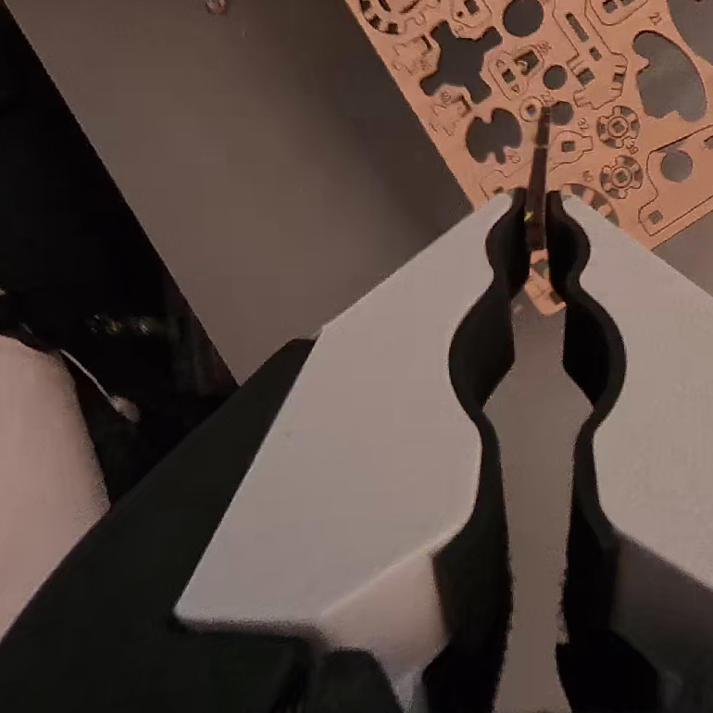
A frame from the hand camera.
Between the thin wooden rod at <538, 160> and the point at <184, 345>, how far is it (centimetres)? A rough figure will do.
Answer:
31 centimetres
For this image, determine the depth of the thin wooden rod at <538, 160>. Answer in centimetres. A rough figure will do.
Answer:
17 centimetres
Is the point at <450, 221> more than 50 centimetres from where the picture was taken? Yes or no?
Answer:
No
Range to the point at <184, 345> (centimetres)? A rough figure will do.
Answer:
45 centimetres
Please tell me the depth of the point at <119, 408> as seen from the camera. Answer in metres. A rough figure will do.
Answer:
0.44 metres
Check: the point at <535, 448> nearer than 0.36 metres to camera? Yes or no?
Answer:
Yes
